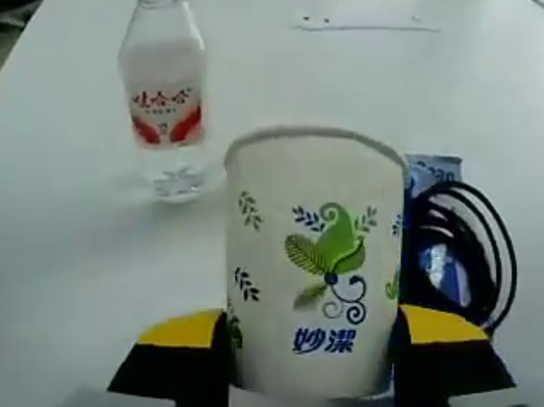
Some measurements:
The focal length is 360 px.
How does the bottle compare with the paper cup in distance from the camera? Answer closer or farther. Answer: farther
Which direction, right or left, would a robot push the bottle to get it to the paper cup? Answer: right
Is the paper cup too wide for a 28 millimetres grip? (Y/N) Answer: Y.
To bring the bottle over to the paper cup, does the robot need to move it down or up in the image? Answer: down
